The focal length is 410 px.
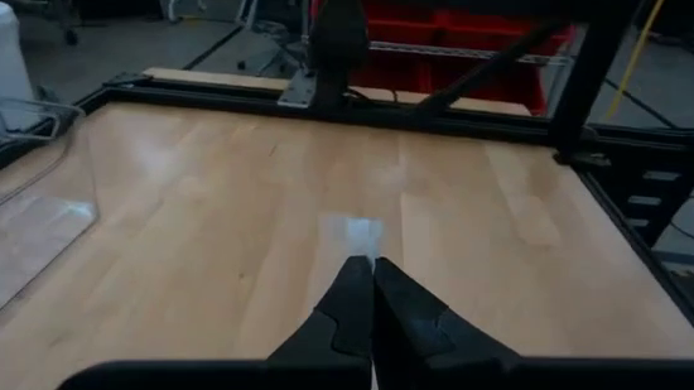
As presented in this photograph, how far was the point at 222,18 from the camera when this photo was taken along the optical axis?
15.468 feet

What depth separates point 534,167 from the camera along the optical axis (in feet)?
1.91

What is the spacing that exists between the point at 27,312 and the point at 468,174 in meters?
0.49

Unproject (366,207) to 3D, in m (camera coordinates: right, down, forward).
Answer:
(0.021, 0.014, 0.464)

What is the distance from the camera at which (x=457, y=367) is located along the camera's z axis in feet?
0.17

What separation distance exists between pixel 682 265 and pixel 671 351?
1748mm

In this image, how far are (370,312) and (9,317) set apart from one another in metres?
0.36

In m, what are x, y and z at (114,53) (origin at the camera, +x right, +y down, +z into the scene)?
(-1.960, -1.189, 3.365)

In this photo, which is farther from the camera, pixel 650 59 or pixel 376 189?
pixel 650 59

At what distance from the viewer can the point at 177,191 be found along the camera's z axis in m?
0.46

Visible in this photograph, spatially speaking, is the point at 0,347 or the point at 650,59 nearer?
the point at 0,347

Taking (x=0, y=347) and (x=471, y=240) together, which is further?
(x=471, y=240)

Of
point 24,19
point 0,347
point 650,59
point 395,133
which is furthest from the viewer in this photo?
point 650,59

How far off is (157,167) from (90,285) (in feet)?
0.67

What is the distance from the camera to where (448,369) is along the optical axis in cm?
5.3

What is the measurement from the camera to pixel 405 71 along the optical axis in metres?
1.99

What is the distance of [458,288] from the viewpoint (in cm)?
37.0

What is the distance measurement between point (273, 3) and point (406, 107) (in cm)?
263.9

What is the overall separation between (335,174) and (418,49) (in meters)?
1.55

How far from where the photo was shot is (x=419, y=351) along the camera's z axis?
0.06 metres

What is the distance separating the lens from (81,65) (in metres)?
3.06

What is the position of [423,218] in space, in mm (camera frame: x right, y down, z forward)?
(83, 27, 454)

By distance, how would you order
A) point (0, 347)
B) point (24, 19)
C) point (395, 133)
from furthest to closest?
point (24, 19), point (395, 133), point (0, 347)
